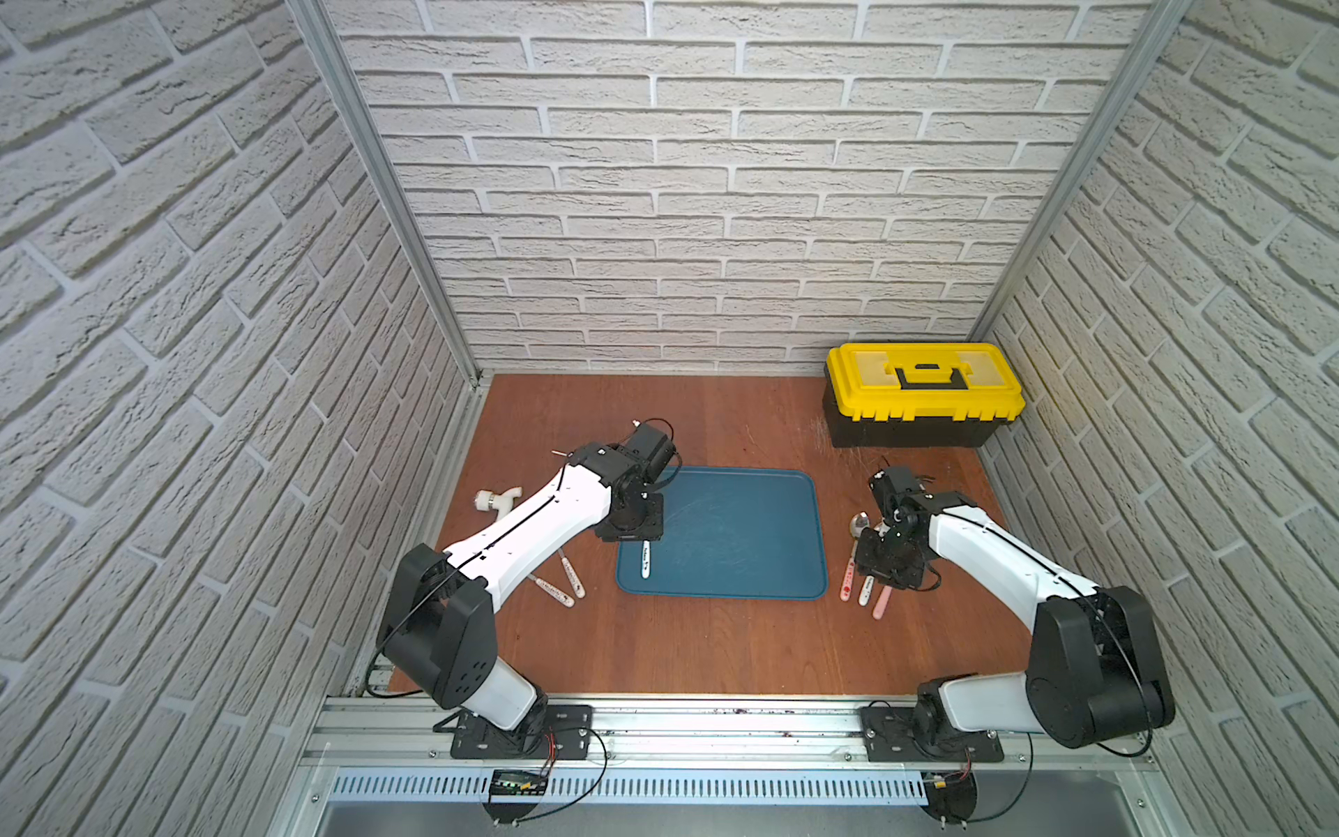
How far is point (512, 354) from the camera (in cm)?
123.0
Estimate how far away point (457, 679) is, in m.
0.438
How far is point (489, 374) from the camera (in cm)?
124.6
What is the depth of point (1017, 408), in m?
0.975
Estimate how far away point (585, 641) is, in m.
0.845
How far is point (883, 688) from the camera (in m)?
0.804
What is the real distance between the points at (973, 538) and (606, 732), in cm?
59.5
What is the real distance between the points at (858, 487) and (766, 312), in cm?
42.7
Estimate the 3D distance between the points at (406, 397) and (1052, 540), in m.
1.258
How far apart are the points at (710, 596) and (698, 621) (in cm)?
4.7
